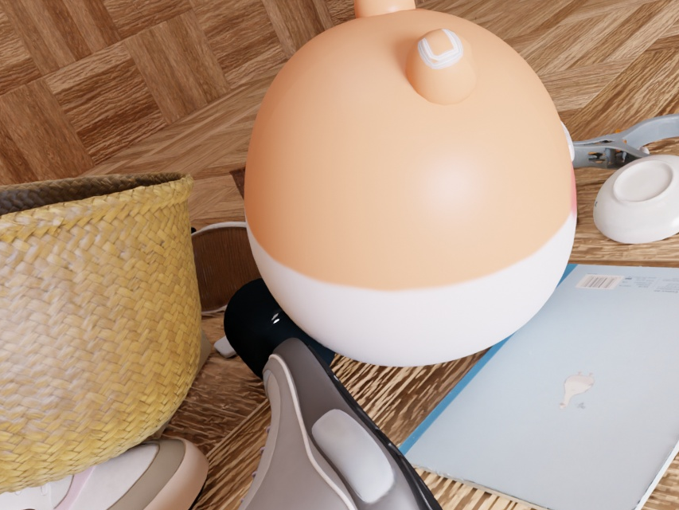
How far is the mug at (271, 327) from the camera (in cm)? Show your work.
Edge pixels: (248, 282), (329, 366)
True size ≈ 10.8 cm
Size in pixels = √((329 − 248)² + (366 − 282)²) = 117 px
Focal length ≈ 730 px
Distance = focal length × true size / size in pixels = 730 × 10.8 / 117 = 67.4 cm
